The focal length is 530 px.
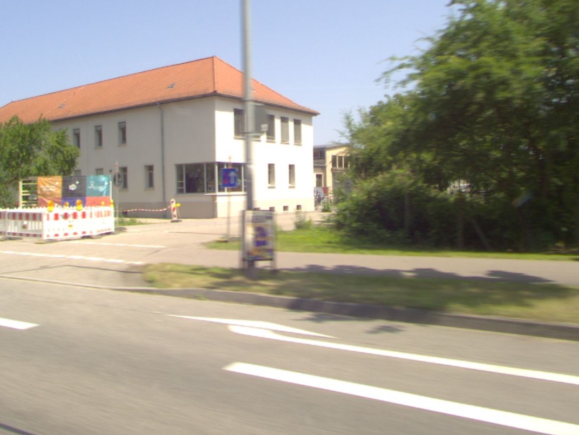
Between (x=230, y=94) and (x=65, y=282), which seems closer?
(x=65, y=282)

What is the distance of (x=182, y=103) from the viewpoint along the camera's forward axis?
37597 mm

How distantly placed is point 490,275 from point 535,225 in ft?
22.2

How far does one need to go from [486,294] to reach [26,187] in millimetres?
28942

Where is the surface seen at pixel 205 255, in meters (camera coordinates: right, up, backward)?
(-2.21, -0.96, -13.67)

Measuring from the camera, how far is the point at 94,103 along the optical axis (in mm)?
46237

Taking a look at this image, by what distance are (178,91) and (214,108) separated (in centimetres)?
547

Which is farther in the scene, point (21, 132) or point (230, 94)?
point (230, 94)

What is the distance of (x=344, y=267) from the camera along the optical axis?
449 inches

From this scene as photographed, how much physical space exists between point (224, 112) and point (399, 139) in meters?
23.2

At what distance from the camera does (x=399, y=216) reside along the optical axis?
19.8 m

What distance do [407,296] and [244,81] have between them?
448 centimetres

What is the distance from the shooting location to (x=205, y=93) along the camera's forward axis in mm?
36099

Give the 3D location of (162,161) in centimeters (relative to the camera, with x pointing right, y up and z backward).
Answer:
(-958, 406, -3897)

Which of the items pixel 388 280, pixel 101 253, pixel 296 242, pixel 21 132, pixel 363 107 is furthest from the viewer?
pixel 21 132

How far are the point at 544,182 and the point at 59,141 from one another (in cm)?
2978

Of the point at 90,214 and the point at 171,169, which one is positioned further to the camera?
the point at 171,169

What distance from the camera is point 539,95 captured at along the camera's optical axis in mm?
13562

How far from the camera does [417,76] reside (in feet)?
44.0

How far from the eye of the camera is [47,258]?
1320 centimetres

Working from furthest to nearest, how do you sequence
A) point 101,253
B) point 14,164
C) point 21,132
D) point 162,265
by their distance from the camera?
point 14,164 → point 21,132 → point 101,253 → point 162,265

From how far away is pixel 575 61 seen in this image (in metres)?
13.6

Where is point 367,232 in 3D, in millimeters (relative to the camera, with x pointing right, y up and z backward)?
(2747, -485, -19406)
